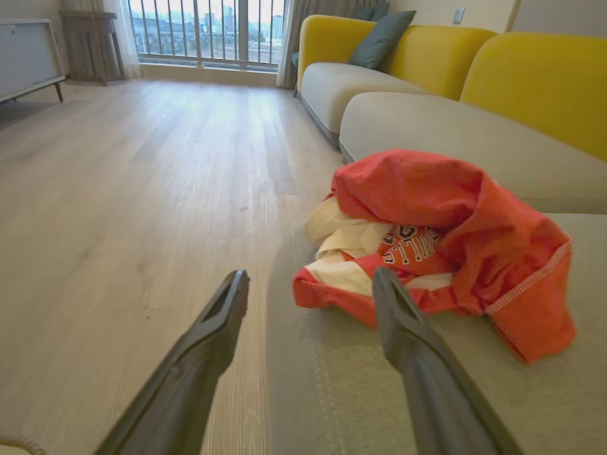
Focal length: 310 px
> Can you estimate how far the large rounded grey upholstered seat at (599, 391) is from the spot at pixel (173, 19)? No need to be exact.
406cm
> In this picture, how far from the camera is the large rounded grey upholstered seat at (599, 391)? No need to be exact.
20cm
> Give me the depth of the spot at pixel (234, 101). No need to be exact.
266cm
